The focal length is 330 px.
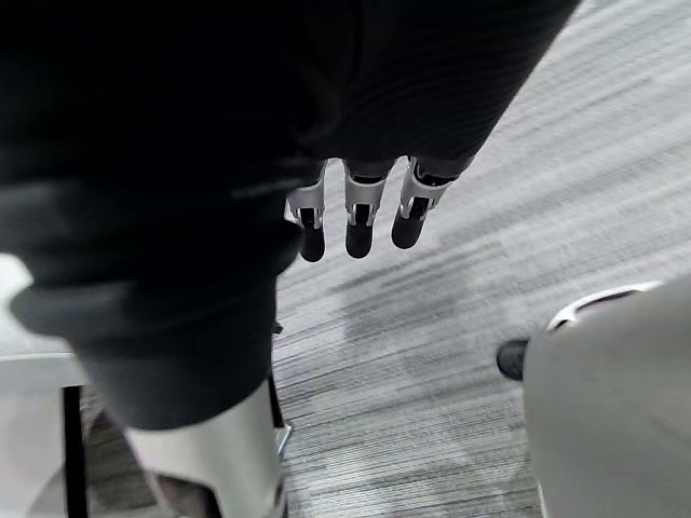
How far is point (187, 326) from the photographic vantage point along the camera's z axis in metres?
0.052

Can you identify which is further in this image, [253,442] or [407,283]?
[407,283]

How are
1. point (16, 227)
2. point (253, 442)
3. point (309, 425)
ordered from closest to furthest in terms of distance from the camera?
point (16, 227) → point (253, 442) → point (309, 425)

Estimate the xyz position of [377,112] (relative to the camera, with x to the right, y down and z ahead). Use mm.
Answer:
(8, -31, 63)

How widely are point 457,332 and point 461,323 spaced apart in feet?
0.057

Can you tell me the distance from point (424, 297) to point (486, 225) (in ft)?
0.514

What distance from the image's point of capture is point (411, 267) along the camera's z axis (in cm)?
58.2

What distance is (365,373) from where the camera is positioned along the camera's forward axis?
0.586 m

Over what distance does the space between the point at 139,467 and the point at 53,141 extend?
3.033 feet

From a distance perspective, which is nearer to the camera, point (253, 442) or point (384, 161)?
point (253, 442)

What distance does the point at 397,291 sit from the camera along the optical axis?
585 millimetres

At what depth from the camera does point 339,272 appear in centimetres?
63.8

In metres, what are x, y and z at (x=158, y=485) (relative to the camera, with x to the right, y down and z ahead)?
(-0.038, 0.045, 0.069)

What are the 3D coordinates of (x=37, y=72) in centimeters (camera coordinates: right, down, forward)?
(-3.7, -2.5, 3.9)

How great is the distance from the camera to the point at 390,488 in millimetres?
540

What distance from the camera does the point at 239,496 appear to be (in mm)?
74

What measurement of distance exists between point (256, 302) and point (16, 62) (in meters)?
0.045

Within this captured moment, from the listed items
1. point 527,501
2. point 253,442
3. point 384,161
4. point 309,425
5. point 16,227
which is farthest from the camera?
point 309,425

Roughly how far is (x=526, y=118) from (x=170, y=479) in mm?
660

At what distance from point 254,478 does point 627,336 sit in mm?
199

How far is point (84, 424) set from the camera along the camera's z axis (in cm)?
83.2

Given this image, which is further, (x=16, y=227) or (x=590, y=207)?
(x=590, y=207)

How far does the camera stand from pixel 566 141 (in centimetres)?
51.3
